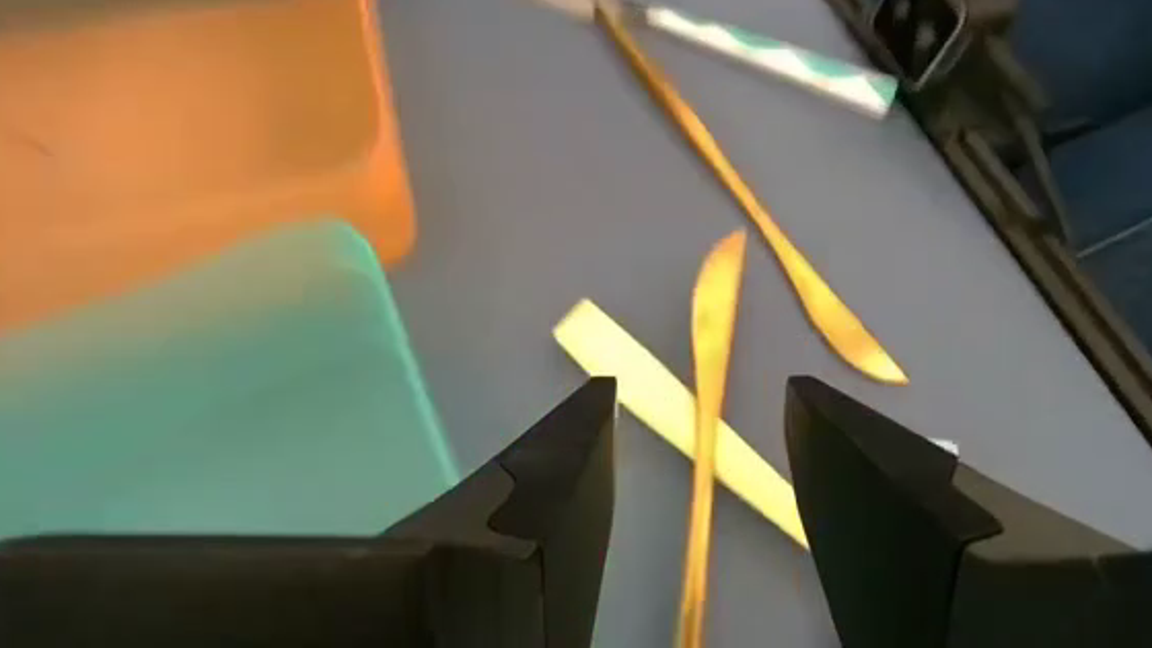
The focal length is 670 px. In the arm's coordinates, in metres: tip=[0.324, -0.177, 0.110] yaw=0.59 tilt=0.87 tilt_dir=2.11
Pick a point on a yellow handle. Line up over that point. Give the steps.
Yellow handle: pixel (663, 404)
Where the gripper would land: (651, 529)
Offset right in the image ≈ 0.004 m
Offset up in the image ≈ 0.038 m
Image right, in the arm's axes = (cos(yaw), sin(yaw)) = (cos(0.59), sin(0.59)) = (0.831, 0.556)
Image up, in the arm's axes = (-sin(yaw), cos(yaw)) = (-0.556, 0.831)
Move = offset right * image right + offset up * image up = 0.004 * (0.831, 0.556) + 0.038 * (-0.556, 0.831) = (-0.018, 0.034) m
Goal = tip + move = (0.324, -0.177) + (-0.018, 0.034) = (0.306, -0.143) m
Distance to move = sqrt((-0.018)^2 + 0.034^2) = 0.038 m
Already lined up (within 0.02 m)? 0.038 >= 0.02, so no
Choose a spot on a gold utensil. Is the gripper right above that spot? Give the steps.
Gold utensil: pixel (706, 383)
Where the gripper would land: (651, 529)
Offset right in the image ≈ 0.019 m
Offset up in the image ≈ 0.046 m
Image right, in the arm's axes = (cos(yaw), sin(yaw)) = (cos(0.59), sin(0.59)) = (0.831, 0.556)
Image up, in the arm's axes = (-sin(yaw), cos(yaw)) = (-0.556, 0.831)
Move = offset right * image right + offset up * image up = 0.019 * (0.831, 0.556) + 0.046 * (-0.556, 0.831) = (-0.010, 0.049) m
Goal = tip + move = (0.324, -0.177) + (-0.010, 0.049) = (0.314, -0.128) m
Distance to move = sqrt((-0.010)^2 + 0.049^2) = 0.050 m
Lined up (within 0.02 m)? 0.050 >= 0.02, so no
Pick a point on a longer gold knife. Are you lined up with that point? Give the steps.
Longer gold knife: pixel (745, 198)
Where the gripper would land: (651, 529)
Offset right in the image ≈ 0.039 m
Offset up in the image ≈ 0.127 m
Image right, in the arm's axes = (cos(yaw), sin(yaw)) = (cos(0.59), sin(0.59)) = (0.831, 0.556)
Image up, in the arm's axes = (-sin(yaw), cos(yaw)) = (-0.556, 0.831)
Move = offset right * image right + offset up * image up = 0.039 * (0.831, 0.556) + 0.127 * (-0.556, 0.831) = (-0.038, 0.127) m
Goal = tip + move = (0.324, -0.177) + (-0.038, 0.127) = (0.286, -0.050) m
Distance to move = sqrt((-0.038)^2 + 0.127^2) = 0.133 m
Lined up (within 0.02 m)? 0.133 >= 0.02, so no
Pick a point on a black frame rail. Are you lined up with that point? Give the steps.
Black frame rail: pixel (1044, 177)
Where the gripper would land: (651, 529)
Offset right in the image ≈ 0.156 m
Offset up in the image ≈ 0.128 m
Image right, in the arm's axes = (cos(yaw), sin(yaw)) = (cos(0.59), sin(0.59)) = (0.831, 0.556)
Image up, in the arm's axes = (-sin(yaw), cos(yaw)) = (-0.556, 0.831)
Move = offset right * image right + offset up * image up = 0.156 * (0.831, 0.556) + 0.128 * (-0.556, 0.831) = (0.058, 0.193) m
Goal = tip + move = (0.324, -0.177) + (0.058, 0.193) = (0.382, 0.016) m
Distance to move = sqrt(0.058^2 + 0.193^2) = 0.202 m
Lined up (within 0.02 m)? 0.202 >= 0.02, so no
